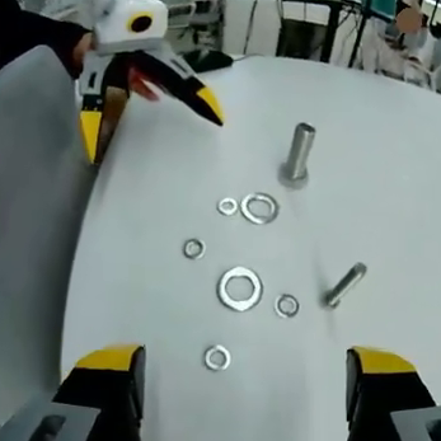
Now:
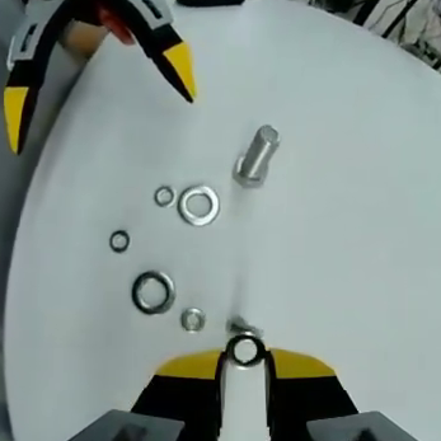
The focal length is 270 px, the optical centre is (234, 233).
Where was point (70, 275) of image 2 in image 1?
[143, 291]
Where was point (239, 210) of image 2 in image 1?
[295, 206]
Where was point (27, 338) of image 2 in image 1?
hidden
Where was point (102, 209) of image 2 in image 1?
[167, 226]
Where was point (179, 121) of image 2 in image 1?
[219, 151]
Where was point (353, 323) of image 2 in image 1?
[425, 278]
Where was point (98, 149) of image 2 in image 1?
[150, 181]
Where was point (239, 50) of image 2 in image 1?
[245, 96]
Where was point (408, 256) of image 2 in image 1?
out of view
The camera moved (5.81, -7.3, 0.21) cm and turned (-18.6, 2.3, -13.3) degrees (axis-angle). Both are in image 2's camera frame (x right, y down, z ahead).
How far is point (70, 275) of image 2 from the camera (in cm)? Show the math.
In image 1: (143, 291)
Lens distortion: too large to triangulate
Estimated depth ≈ 19.7 cm
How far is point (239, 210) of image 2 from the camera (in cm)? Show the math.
In image 1: (295, 206)
Lens distortion: small
Corrected for the turn = (295, 206) rotated by (18.6, -2.3, 13.3) degrees = (304, 128)
Parallax in y = 128 − 210 = -82 px
Pixels from centre = 128 − 233 = -105 px
Depth = (focal length × move down − pixels from centre × move ahead) / parallax = (270 × (-7.3) − (-105) × 0.21) / (-82) = (-1971 − (-22.05)) / (-82) = -1948.95 / (-82) = 23.8 cm
